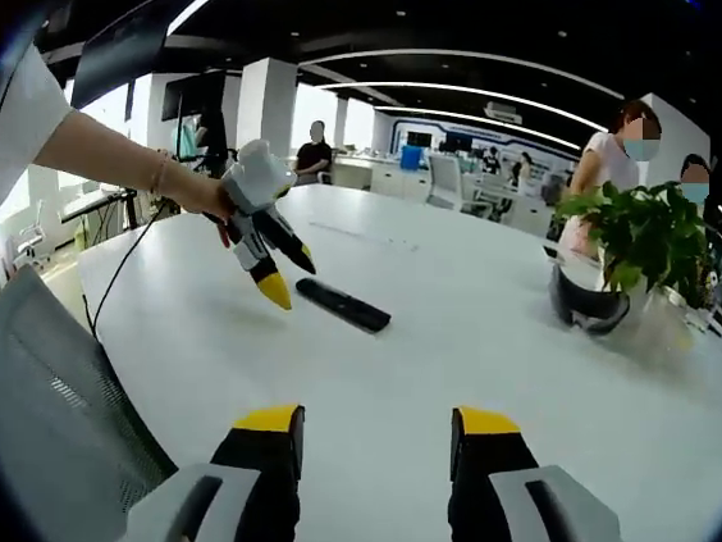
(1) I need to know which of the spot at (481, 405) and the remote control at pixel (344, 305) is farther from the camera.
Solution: the remote control at pixel (344, 305)
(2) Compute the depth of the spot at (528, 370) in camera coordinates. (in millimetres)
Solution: 275mm
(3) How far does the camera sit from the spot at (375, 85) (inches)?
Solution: 169in
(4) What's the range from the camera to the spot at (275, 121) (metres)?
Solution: 3.61m
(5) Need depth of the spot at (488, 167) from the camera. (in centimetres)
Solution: 476cm
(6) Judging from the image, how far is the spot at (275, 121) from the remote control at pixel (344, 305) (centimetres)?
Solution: 424cm
